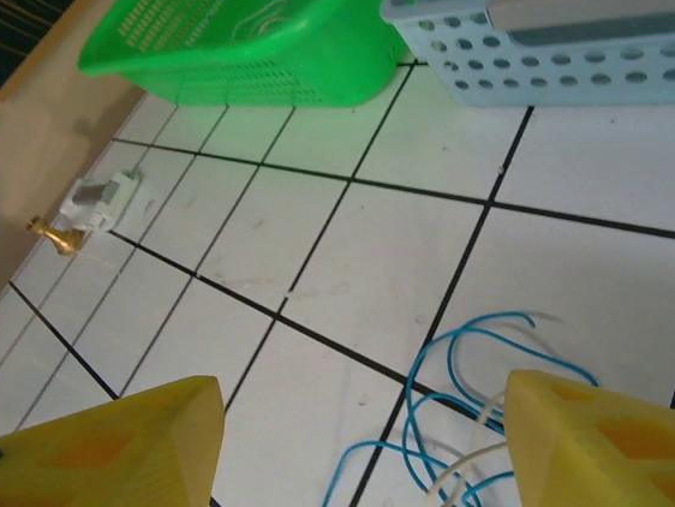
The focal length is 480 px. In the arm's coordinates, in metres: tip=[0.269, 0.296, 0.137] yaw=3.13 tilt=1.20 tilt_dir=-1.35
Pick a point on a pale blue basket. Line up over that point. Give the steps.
Pale blue basket: pixel (669, 57)
Spot straight below the gripper: (530, 490)
Offset right in the image ≈ 0.104 m
Offset up in the image ≈ 0.142 m
Image right, in the arm's axes = (cos(yaw), sin(yaw)) = (cos(3.13), sin(3.13)) = (-1.000, 0.012)
Image up, in the arm's axes = (-sin(yaw), cos(yaw)) = (-0.012, -1.000)
Move = offset right * image right + offset up * image up = 0.104 * (-1.000, 0.012) + 0.142 * (-0.012, -1.000) = (-0.106, -0.141) m
Goal = tip + move = (0.269, 0.296) + (-0.106, -0.141) = (0.163, 0.155) m
Length of the move = sqrt((-0.106)^2 + (-0.141)^2) = 0.176 m
Lined up before moving (within 0.02 m)? 0.176 >= 0.02, so no
